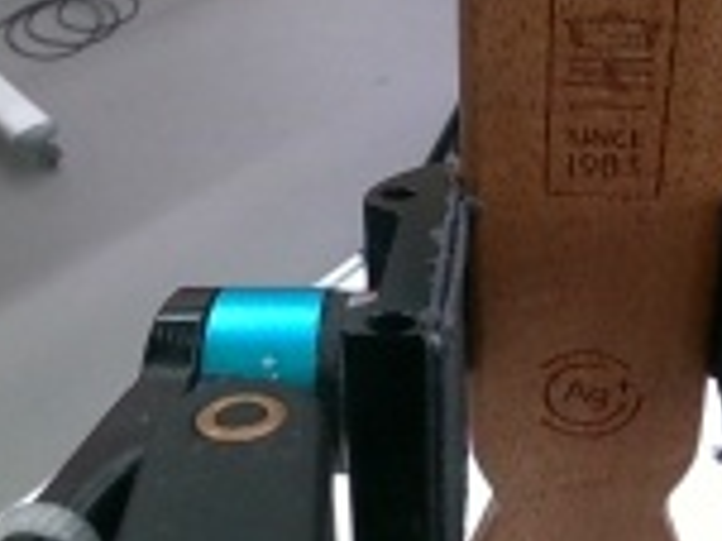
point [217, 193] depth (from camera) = 5 ft
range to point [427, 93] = 6 ft
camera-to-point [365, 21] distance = 7 ft
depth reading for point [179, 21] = 7 ft
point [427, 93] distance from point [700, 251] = 6 ft
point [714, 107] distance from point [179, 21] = 7 ft
